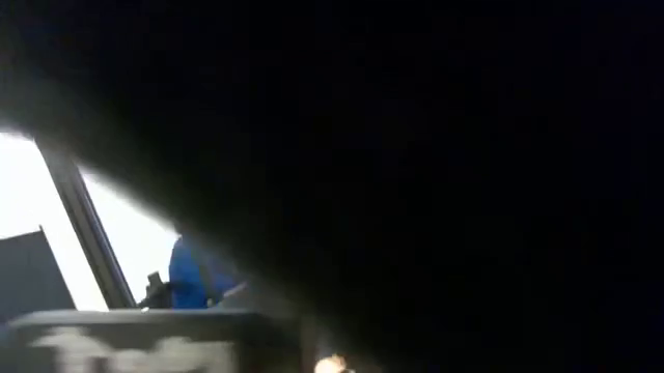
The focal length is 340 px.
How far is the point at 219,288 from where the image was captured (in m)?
1.892

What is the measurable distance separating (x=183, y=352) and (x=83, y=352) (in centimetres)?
1.1

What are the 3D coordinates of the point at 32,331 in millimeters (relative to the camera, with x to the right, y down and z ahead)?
(-31, 15, 35)

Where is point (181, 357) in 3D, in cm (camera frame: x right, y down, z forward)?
(-1.6, 1.9, 3.7)

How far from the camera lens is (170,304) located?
6.211 ft

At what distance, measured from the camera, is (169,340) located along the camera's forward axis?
0.117 ft

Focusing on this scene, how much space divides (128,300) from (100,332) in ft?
2.291

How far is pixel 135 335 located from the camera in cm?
3.6

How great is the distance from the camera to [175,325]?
0.035 metres

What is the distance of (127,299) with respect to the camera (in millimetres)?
609

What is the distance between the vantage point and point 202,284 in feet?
6.133

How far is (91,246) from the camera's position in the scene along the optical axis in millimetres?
598

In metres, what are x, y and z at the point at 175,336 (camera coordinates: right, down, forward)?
(-0.017, 0.016, 0.036)

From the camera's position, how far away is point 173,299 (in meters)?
1.896

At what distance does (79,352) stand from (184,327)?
1.2 centimetres
